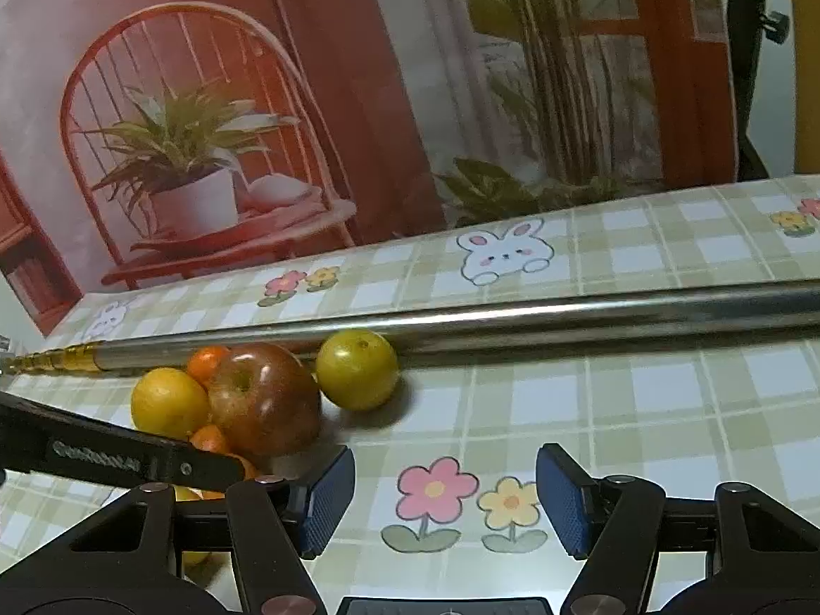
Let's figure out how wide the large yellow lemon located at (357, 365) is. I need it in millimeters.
about 47 millimeters

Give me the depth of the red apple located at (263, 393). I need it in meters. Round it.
about 0.26 meters

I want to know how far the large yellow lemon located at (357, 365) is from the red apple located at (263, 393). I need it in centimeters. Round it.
about 5 centimeters

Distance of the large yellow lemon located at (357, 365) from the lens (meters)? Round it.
about 0.28 meters

